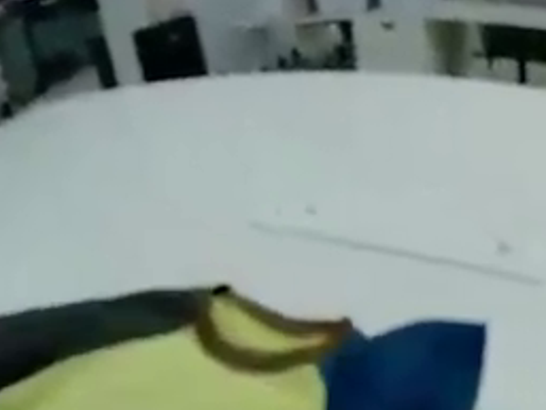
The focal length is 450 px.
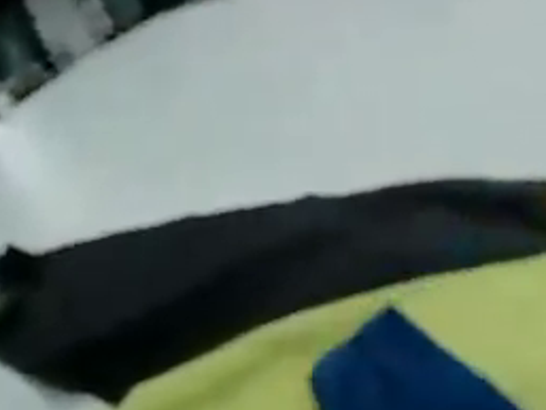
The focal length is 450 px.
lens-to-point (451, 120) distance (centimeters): 27.4
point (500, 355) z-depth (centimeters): 13.1
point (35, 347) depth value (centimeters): 23.3
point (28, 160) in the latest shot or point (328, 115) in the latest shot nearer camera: point (328, 115) in the latest shot
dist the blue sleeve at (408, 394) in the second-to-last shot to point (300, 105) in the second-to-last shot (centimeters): 77.2
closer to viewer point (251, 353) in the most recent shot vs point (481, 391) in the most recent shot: point (481, 391) in the most recent shot
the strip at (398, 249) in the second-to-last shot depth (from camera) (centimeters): 39.8
